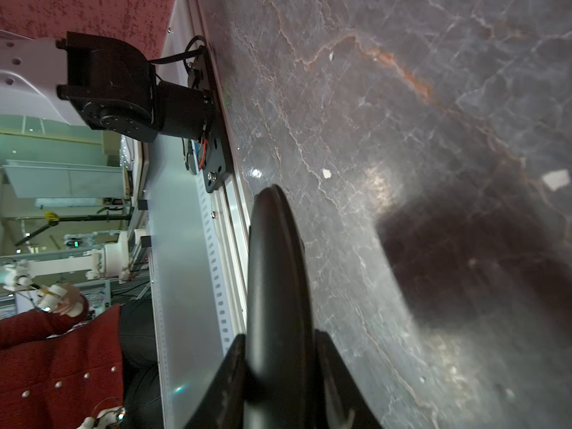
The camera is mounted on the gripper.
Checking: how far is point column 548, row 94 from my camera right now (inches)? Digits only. 3.8
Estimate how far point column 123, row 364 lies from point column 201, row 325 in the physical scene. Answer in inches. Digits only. 26.1
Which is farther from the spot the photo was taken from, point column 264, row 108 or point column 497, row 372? point column 264, row 108
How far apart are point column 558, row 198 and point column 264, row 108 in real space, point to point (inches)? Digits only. 8.5
